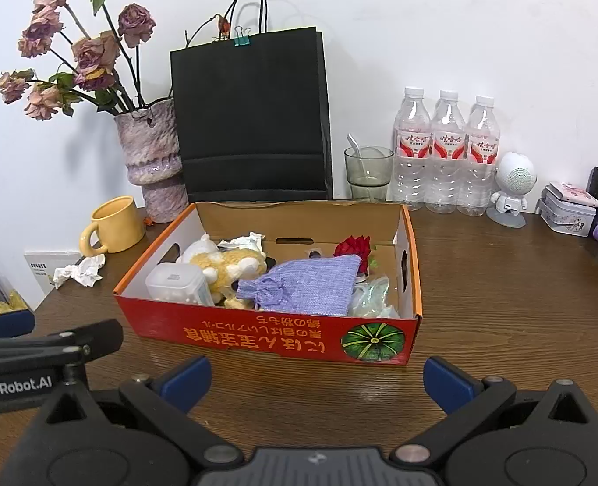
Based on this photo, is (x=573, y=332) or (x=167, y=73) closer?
(x=573, y=332)

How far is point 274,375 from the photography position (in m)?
0.31

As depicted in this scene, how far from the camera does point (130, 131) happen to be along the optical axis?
1.699 ft

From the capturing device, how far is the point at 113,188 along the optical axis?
2.465ft

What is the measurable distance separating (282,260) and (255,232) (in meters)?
0.07

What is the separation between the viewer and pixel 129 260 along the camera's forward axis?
1.754 ft

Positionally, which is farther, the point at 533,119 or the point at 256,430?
the point at 533,119

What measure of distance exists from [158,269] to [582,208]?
0.73m

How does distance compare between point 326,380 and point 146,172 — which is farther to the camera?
point 146,172

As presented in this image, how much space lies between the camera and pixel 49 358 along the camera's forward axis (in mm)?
100

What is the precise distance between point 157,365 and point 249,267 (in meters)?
0.16

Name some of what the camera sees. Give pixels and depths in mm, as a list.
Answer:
- purple woven pouch [304,287]: 329 mm

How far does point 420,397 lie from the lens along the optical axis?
0.27 m

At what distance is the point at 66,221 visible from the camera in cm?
84.7

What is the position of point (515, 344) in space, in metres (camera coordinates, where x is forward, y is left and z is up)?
(0.303, -0.251, -0.111)

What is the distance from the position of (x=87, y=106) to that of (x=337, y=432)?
0.86m

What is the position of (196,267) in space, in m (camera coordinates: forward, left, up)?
(0.337, 0.110, -0.025)

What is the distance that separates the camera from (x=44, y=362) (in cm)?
9.9
